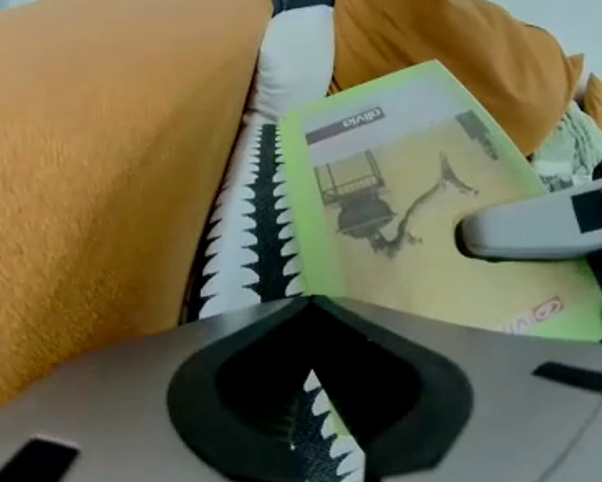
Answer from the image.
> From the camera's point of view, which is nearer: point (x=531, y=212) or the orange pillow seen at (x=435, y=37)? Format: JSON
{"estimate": "point (x=531, y=212)"}
